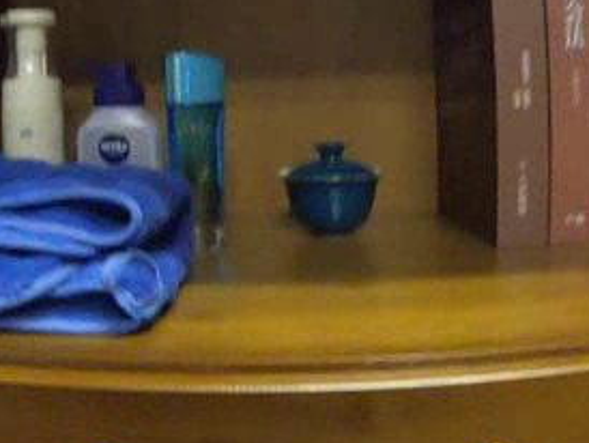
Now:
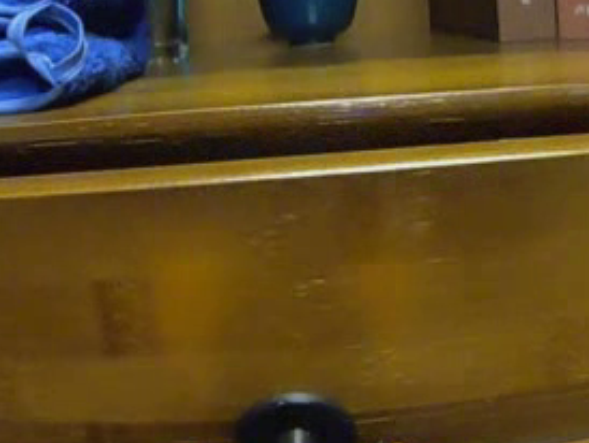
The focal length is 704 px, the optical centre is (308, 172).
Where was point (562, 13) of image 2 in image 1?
[553, 223]
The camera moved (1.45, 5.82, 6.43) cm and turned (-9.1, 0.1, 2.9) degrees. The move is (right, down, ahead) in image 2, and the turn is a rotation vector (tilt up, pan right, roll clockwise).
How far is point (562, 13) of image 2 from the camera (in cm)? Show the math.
Match in image 1: (553, 223)
Lens distortion: too large to triangulate
Depth by eye ~ 37.1 cm
